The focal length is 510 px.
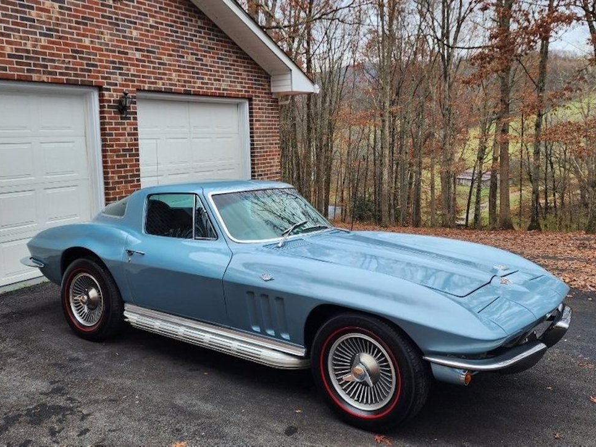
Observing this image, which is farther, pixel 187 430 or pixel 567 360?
pixel 567 360

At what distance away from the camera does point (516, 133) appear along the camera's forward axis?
20634mm

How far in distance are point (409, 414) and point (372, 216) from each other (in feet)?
95.3

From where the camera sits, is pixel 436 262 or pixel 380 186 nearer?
pixel 436 262

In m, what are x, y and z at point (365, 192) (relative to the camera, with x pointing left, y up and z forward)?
(-4.41, 2.00, 33.43)

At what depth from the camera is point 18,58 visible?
669 cm

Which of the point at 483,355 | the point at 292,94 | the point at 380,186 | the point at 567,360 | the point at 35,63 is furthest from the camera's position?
the point at 380,186

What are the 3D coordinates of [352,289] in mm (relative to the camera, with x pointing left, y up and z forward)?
(-339, -409, 3146)

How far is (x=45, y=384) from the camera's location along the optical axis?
3.87 metres

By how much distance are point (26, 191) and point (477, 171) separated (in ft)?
97.7

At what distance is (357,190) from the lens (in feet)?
114

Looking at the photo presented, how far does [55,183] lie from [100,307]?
11.4ft

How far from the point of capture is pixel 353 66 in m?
26.6

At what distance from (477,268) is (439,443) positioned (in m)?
1.23

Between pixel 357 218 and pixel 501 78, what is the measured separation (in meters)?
14.2

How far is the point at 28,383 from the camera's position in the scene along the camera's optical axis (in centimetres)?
391

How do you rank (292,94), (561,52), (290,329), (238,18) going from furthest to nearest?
(561,52) → (292,94) → (238,18) → (290,329)

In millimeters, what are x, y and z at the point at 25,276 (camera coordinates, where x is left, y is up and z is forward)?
(3805, -747, 7167)

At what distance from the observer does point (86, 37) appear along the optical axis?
751 centimetres

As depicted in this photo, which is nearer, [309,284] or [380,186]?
[309,284]

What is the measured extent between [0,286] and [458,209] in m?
35.2

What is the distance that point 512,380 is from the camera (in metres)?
3.91

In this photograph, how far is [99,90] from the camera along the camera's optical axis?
25.4 ft
